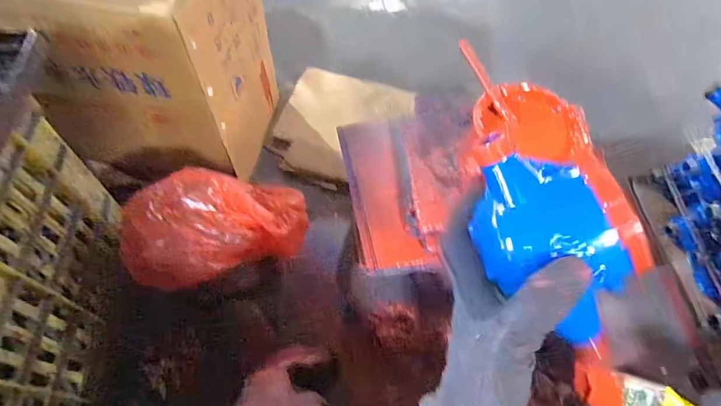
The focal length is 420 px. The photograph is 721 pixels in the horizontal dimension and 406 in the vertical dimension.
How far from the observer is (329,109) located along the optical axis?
3.449 feet

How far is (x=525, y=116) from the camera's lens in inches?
21.49

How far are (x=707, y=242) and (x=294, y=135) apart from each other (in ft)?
2.735

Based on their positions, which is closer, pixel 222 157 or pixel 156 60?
pixel 156 60

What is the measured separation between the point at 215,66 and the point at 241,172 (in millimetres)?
277

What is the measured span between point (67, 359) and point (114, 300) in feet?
0.374

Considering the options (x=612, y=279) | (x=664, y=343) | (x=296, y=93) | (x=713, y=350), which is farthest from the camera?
(x=296, y=93)

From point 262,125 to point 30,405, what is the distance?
0.673 meters

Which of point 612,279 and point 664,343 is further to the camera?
point 664,343

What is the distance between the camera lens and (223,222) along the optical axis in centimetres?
57.8

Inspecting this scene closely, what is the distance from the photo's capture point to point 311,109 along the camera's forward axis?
3.456ft

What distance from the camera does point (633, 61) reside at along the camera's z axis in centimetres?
119.3

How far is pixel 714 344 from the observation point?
0.656 meters

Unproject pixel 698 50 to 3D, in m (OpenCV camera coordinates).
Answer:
(1.165, -0.526, 1.464)

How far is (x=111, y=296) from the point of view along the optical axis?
2.225 feet

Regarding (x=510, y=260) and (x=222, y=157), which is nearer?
(x=510, y=260)

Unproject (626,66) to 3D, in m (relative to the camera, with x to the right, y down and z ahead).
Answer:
(0.757, -0.387, 1.207)

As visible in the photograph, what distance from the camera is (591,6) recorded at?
1.223 m

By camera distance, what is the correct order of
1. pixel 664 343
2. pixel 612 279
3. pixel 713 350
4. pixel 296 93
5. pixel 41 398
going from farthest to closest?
pixel 296 93 → pixel 664 343 → pixel 713 350 → pixel 41 398 → pixel 612 279

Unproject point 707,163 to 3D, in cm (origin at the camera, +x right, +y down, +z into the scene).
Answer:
(53.2, -6.1, 65.1)

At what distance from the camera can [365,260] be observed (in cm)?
57.0

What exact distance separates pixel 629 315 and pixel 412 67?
0.771m
